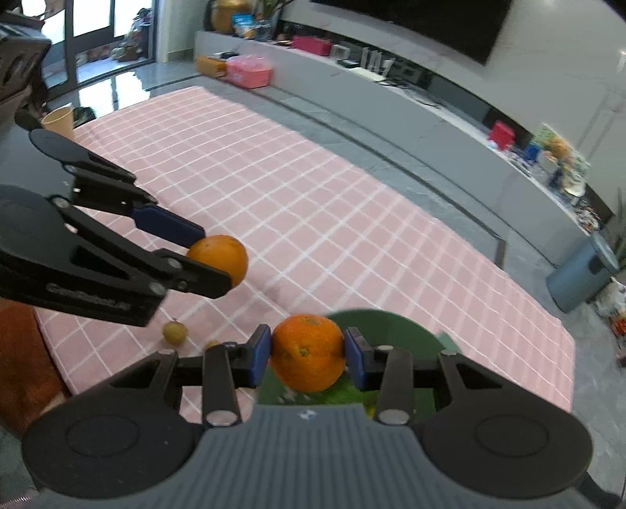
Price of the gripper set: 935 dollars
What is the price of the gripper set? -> 935 dollars
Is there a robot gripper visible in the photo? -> Yes, there is.
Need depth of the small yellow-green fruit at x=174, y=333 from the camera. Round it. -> 0.3 m
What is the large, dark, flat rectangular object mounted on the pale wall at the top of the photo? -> It looks like a television screen.
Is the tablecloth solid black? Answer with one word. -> No
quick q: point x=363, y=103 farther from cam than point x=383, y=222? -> yes
